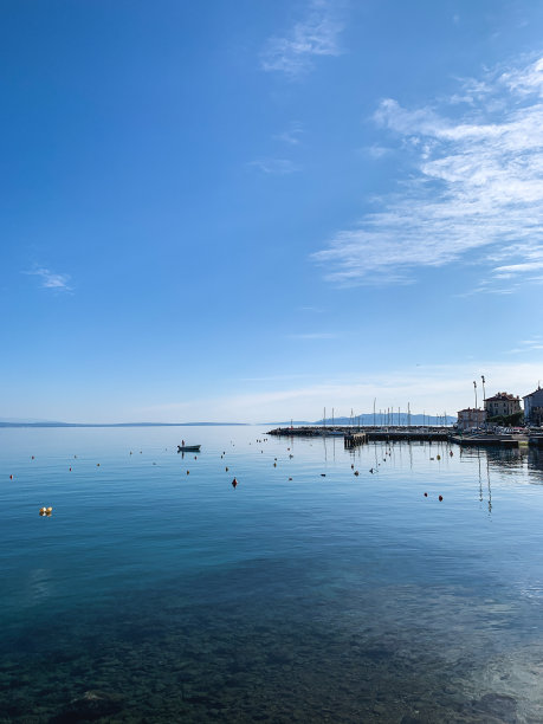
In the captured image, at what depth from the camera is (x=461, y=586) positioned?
2266cm

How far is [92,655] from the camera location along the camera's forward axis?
16.2m

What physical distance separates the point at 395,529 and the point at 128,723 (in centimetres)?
2683

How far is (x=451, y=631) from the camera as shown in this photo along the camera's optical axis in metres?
17.8

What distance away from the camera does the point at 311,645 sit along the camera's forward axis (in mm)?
16828

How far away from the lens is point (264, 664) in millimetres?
15586

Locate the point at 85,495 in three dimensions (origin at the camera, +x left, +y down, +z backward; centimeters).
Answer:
(2188, 1568, -5481)

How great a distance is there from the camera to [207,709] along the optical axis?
43.2 feet

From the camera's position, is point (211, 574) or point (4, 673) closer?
point (4, 673)

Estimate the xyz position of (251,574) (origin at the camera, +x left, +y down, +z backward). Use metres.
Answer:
(1.08, 11.40, -24.97)

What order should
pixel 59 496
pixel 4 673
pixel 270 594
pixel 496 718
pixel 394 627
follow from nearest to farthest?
pixel 496 718 < pixel 4 673 < pixel 394 627 < pixel 270 594 < pixel 59 496

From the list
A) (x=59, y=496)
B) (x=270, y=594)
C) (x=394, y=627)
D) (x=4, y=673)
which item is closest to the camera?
(x=4, y=673)

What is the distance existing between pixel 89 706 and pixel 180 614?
6.59 m

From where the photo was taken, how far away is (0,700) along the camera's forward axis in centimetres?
1359

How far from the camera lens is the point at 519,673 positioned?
14.7 meters

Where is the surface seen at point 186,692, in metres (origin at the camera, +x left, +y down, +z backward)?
(2.56, 9.94, -13.98)

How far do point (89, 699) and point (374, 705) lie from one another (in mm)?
8271

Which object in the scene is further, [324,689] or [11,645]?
[11,645]

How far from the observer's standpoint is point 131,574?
25.1 m

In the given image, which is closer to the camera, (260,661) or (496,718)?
(496,718)

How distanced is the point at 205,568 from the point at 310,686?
13003 millimetres

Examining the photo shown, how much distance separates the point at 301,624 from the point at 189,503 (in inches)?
1269

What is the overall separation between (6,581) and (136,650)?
11.6m
